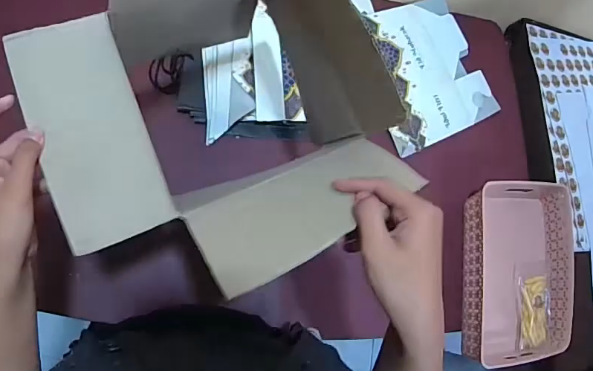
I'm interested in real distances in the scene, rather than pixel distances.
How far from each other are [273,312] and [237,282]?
1.198 feet

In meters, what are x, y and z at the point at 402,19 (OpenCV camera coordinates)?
(0.222, -0.322, 0.862)

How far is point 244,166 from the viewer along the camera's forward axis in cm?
76.9

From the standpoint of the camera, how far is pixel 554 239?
807 millimetres

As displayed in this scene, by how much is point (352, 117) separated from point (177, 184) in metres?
0.425

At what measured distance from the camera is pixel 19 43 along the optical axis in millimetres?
319

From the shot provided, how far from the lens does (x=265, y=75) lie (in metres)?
0.731

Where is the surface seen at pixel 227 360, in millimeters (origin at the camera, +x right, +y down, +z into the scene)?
(-49, 141, 344)

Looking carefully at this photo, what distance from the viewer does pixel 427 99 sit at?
839 mm

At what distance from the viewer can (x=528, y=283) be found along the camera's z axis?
0.791m

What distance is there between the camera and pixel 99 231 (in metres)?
0.332

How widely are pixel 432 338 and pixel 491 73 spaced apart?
0.705 meters

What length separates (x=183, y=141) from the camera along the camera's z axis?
2.485 feet

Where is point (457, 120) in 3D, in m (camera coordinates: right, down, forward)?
(0.316, -0.114, 0.845)

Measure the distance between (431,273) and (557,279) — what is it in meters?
0.620

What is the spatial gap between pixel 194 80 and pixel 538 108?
0.713 meters

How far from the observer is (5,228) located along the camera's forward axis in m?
0.291
